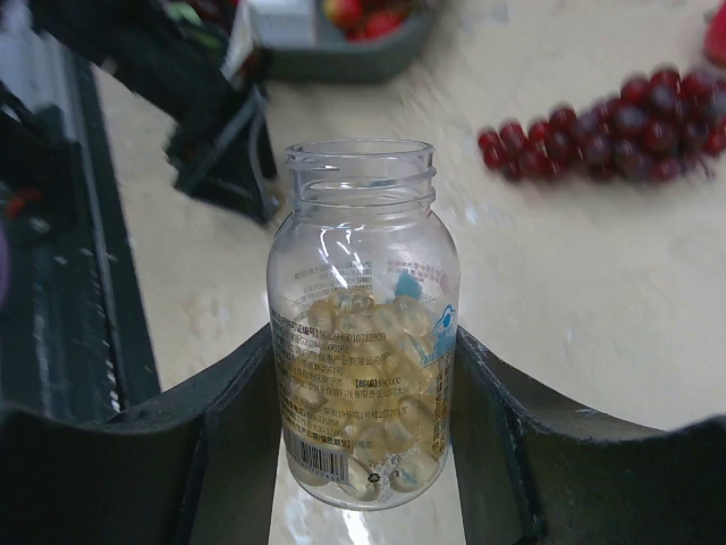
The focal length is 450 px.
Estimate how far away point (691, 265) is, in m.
0.34
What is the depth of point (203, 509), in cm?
7.1
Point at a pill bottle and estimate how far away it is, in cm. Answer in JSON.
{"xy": [364, 261], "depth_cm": 10.0}
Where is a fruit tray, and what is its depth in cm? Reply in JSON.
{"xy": [331, 61], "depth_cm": 43.5}
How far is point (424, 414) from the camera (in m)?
0.11
